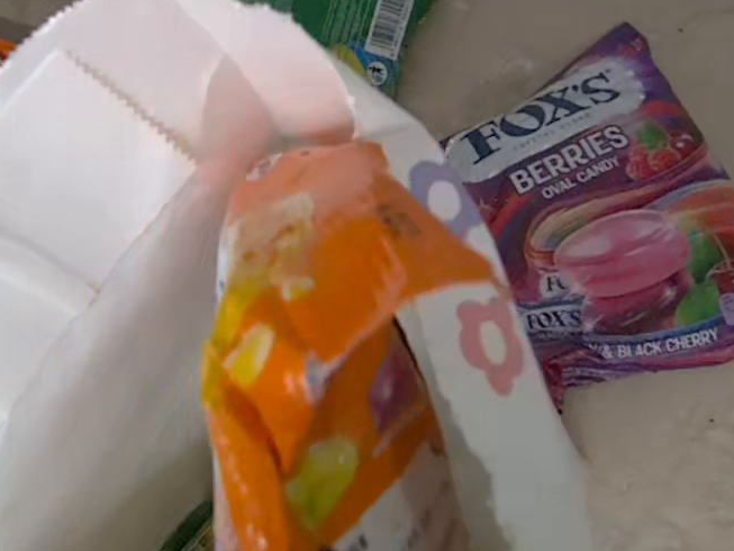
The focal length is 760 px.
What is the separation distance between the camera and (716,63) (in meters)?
0.39

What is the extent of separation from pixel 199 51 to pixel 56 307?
61mm

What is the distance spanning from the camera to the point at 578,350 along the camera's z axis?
1.110 feet

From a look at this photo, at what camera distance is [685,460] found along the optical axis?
0.35 meters

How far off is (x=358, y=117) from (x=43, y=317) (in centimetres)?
8.3

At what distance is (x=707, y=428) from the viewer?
352mm

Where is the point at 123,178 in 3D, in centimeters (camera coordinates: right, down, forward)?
(-5.1, -1.9, 15.2)

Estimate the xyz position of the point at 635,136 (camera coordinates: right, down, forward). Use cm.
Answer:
(11.8, -6.1, 35.6)

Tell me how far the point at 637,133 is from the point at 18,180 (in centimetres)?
28.9

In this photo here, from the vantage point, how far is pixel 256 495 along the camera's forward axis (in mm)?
81

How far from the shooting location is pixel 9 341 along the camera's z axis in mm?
157

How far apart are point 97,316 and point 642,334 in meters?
0.24

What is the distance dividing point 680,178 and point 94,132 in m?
0.28

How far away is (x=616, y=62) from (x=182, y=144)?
0.29m

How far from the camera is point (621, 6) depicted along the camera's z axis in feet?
1.32

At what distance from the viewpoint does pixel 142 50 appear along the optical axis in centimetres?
14.1

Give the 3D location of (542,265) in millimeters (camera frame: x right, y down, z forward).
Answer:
(73, -6, 343)

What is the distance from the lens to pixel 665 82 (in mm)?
375
